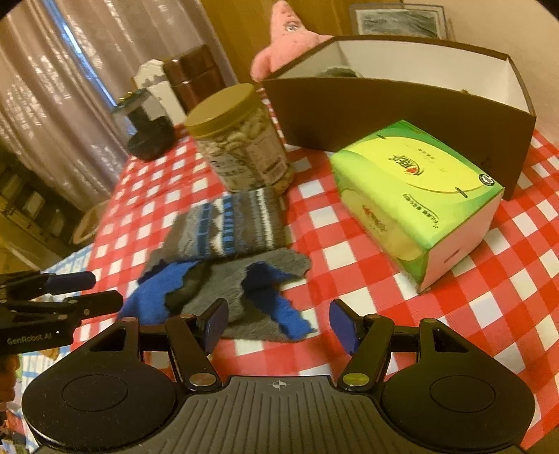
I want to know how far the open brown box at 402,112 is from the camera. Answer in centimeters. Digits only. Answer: 23.3
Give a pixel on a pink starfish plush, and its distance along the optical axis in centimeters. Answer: 290,38, 41.8 centimeters
